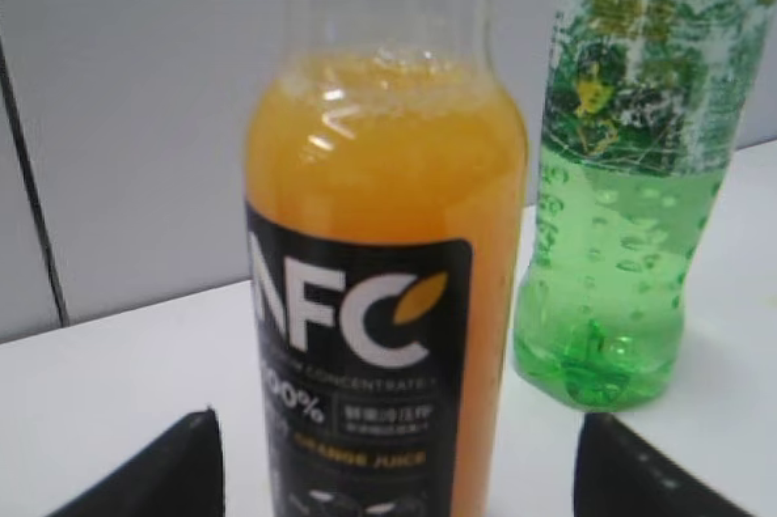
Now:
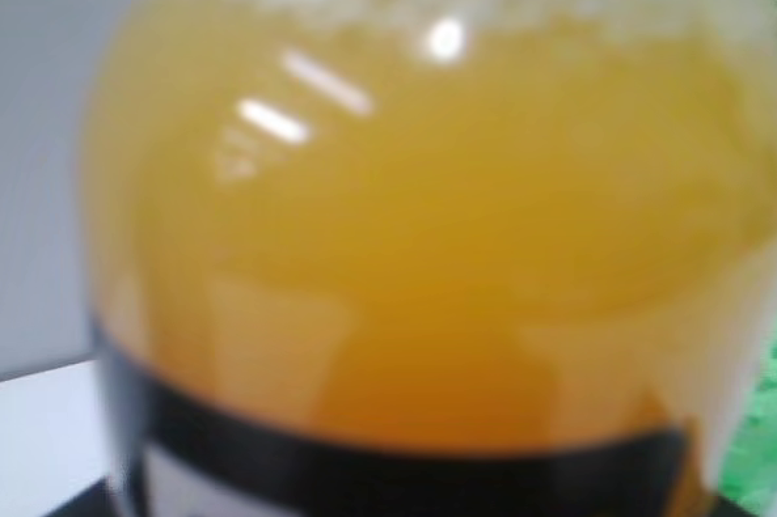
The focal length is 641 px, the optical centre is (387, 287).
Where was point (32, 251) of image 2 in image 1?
[96, 223]
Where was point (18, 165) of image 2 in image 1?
[85, 157]
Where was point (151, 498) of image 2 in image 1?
on the gripper
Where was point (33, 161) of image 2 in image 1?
[95, 153]
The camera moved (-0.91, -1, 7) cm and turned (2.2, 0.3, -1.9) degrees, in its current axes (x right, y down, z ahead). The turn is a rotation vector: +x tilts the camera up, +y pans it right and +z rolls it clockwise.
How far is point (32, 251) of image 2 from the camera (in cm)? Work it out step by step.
In image 1: (96, 223)
Lens distortion: small
With the camera's turn undone = (96, 223) rotated by (-2.2, -0.3, 1.9) degrees = (95, 238)
Parallax in x = 95 - 32 = 63 px
Pixels from centre = 95 - 387 = -292 px
Depth = (focal length · move right - pixels from centre · move ahead) / parallax = (641 · (-0.91) - (-292) · 7) / 63 = (-583.31 - (-2044)) / 63 = 1460.69 / 63 = 23.2 cm
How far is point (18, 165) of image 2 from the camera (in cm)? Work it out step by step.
In image 1: (85, 157)
Lens distortion: small
With the camera's turn undone = (85, 157) rotated by (-2.2, -0.3, 1.9) degrees = (87, 172)
Parallax in x = 87 - 18 = 69 px
Pixels from centre = 87 - 387 = -300 px
Depth = (focal length · move right - pixels from centre · move ahead) / parallax = (641 · (-0.91) - (-300) · 7) / 69 = (-583.31 - (-2100)) / 69 = 1516.69 / 69 = 22.0 cm
